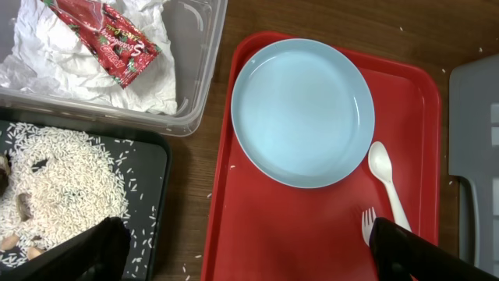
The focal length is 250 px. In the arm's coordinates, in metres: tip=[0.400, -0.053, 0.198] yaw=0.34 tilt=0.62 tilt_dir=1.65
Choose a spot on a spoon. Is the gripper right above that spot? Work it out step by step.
Spoon: pixel (378, 158)
Where the gripper would land: (217, 195)
Gap right in the picture ≈ 0.208 m
Gap up in the picture ≈ 0.044 m
Picture right, in the arm's axes = (cos(yaw), sin(yaw)) = (cos(0.34), sin(0.34)) = (0.943, 0.333)
Picture up, in the arm's axes = (-sin(yaw), cos(yaw)) = (-0.333, 0.943)
Move = gap right × picture right + gap up × picture up = 0.208 × (0.943, 0.333) + 0.044 × (-0.333, 0.943) = (0.181, 0.111) m
Target = tip + move = (0.400, -0.053) + (0.181, 0.111) = (0.581, 0.058) m
Distance to move = √(0.181² + 0.111²) = 0.212 m
Lined up (within 0.02 m)? 0.212 ≥ 0.02, so no
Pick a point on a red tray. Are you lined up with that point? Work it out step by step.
Red tray: pixel (284, 235)
Where the gripper would land: (217, 195)
Gap right in the picture ≈ 0.082 m
Gap up in the picture ≈ -0.049 m
Picture right, in the arm's axes = (cos(yaw), sin(yaw)) = (cos(0.34), sin(0.34)) = (0.943, 0.333)
Picture up, in the arm's axes = (-sin(yaw), cos(yaw)) = (-0.333, 0.943)
Move = gap right × picture right + gap up × picture up = 0.082 × (0.943, 0.333) + (-0.049) × (-0.333, 0.943) = (0.094, -0.019) m
Target = tip + move = (0.400, -0.053) + (0.094, -0.019) = (0.494, -0.072) m
Distance to move = √(0.094² + (-0.019)²) = 0.096 m
Lined up (within 0.02 m)? 0.096 ≥ 0.02, so no
